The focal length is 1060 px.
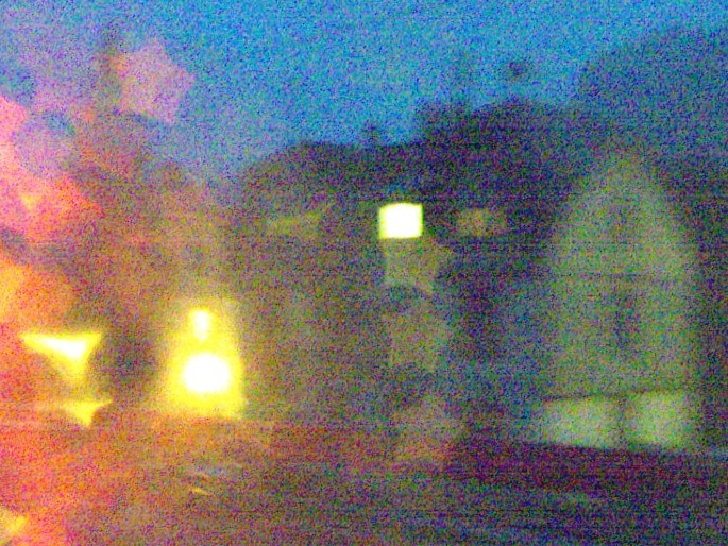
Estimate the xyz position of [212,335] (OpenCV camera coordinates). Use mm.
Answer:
(-6789, 2774, 48876)

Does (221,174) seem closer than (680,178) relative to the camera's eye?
Yes

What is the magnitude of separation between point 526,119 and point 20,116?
27.7 meters

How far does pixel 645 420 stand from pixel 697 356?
354cm

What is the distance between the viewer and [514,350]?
28012 mm

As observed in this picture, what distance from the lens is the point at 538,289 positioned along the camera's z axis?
90.4 feet

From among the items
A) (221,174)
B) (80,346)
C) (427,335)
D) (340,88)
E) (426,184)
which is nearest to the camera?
(340,88)

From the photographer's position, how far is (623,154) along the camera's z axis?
98.1 feet

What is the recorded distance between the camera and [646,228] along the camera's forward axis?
30.9 metres

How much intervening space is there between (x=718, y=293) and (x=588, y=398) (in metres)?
7.09

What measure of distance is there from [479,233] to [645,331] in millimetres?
6016

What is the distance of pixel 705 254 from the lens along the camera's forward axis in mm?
32998

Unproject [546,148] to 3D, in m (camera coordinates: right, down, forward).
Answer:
(5.30, -3.51, 30.30)

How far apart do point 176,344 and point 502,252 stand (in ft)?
75.5

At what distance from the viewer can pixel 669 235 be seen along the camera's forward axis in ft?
104

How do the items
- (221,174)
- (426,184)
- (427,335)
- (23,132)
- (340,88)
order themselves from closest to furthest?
(340,88)
(221,174)
(23,132)
(427,335)
(426,184)

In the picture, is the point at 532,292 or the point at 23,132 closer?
the point at 23,132

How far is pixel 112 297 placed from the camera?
36997 mm

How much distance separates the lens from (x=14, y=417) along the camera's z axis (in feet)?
40.3

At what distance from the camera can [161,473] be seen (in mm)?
30628

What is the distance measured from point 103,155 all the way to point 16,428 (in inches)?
1162

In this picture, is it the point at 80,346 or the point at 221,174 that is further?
the point at 80,346

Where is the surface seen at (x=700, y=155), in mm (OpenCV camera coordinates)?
(11061, -3752, 33965)
